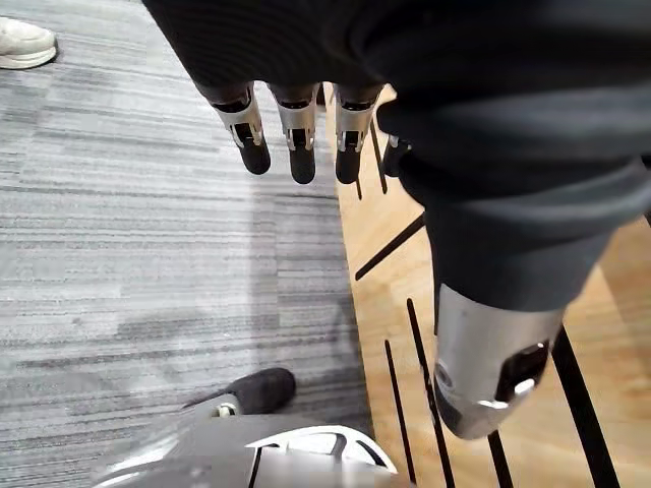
Q: Work out how far the surface at [219, 390] is from the camera's viewpoint.
A: 0.525 m, roughly.
Q: Which is closer to the camera if you compare the surface at [43, 272] and the surface at [47, 447]?
A: It's the surface at [47, 447].
Q: Can you tell me which is farther away, the surface at [523, 419] or the surface at [145, 282]?
A: I'd go with the surface at [145, 282].
Q: Where along the depth axis is the surface at [111, 343], counting from the camera?
A: 0.508 m, roughly.
Q: Checking: how far is the surface at [16, 255] from the surface at [43, 272]?
A: It comes to 0.054 m.
